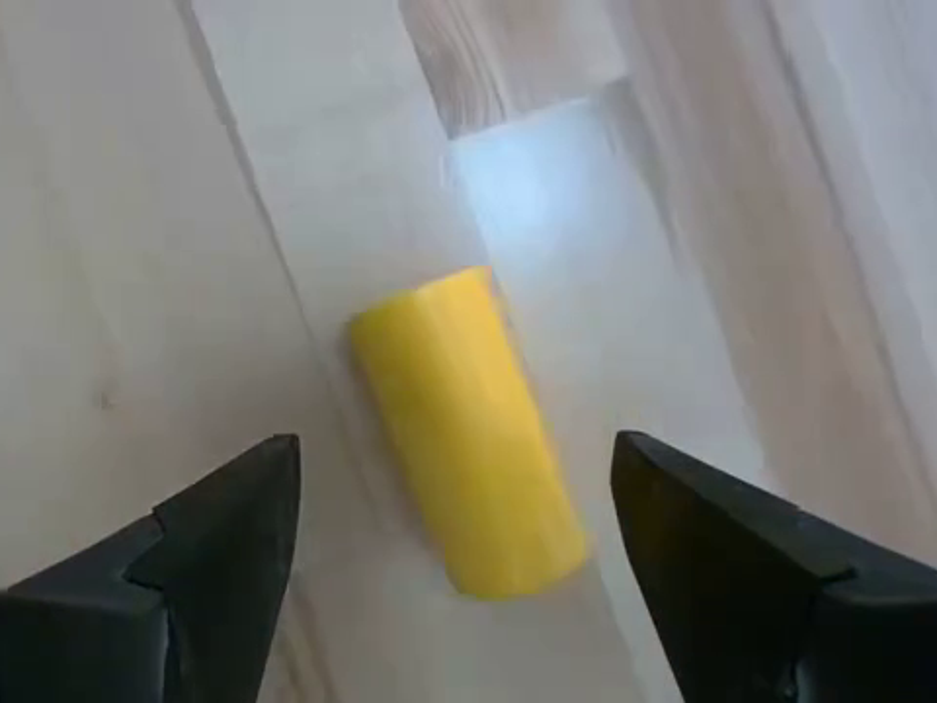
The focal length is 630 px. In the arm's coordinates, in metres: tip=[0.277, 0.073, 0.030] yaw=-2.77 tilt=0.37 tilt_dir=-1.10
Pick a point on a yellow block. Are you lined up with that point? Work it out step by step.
Yellow block: at (469, 434)
Where the gripper would land: (448, 453)
Gap right in the picture ≈ 0.005 m
Gap up in the picture ≈ 0.004 m
Picture right, in the arm's axes = (cos(yaw), sin(yaw)) = (cos(-2.77), sin(-2.77)) = (-0.932, -0.363)
Picture up, in the arm's axes = (-sin(yaw), cos(yaw)) = (0.363, -0.932)
Move = gap right × picture right + gap up × picture up = 0.005 × (-0.932, -0.363) + 0.004 × (0.363, -0.932) = (-0.003, -0.006) m
Target = tip + move = (0.277, 0.073) + (-0.003, -0.006) = (0.274, 0.067) m
Length of the move = √((-0.003)² + (-0.006)²) = 0.007 m
Lined up (within 0.02 m)? 0.007 < 0.02, so yes
